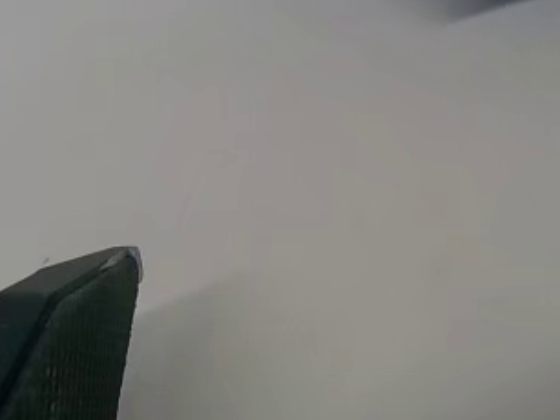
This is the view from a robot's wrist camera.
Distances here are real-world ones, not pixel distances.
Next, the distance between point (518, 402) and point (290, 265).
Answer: 4.3 cm
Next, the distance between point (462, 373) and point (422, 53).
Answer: 8.4 cm
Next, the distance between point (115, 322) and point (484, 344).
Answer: 5.5 cm
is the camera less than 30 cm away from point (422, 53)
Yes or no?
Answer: yes
